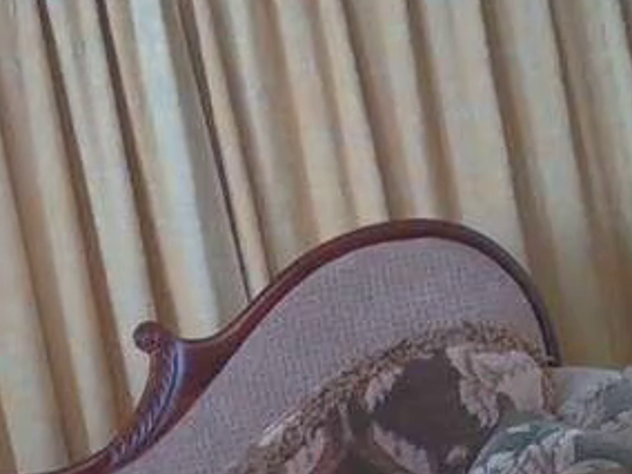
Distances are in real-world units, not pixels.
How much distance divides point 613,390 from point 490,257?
452 millimetres

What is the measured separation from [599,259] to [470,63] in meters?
0.626

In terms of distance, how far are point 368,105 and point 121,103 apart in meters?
0.653

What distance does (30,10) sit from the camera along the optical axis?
2290 mm

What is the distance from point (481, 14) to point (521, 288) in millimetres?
943

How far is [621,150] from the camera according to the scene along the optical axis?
2458 millimetres

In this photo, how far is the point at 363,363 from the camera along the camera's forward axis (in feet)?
5.024

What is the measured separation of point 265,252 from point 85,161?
1.738 ft

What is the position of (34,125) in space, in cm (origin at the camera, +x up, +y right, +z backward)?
(29.2, -74.0, -226.2)

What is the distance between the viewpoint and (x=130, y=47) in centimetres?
229.2

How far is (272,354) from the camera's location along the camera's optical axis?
173.7 cm

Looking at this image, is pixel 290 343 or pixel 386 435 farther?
pixel 290 343

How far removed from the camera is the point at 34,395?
2.195m

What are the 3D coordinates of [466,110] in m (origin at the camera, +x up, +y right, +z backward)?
(0.329, 0.389, -2.440)

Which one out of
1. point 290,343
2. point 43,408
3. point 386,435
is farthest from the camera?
point 43,408

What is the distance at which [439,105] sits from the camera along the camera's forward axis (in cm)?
244.6

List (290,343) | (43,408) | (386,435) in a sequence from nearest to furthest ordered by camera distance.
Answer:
(386,435) → (290,343) → (43,408)

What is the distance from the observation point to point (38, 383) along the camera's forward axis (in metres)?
2.199

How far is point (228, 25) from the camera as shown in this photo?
2.373 meters

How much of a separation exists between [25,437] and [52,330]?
0.964ft

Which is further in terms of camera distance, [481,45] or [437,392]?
[481,45]

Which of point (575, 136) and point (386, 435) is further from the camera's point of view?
point (575, 136)

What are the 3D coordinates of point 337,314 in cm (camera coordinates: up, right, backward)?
(-15.7, 3.9, -174.5)
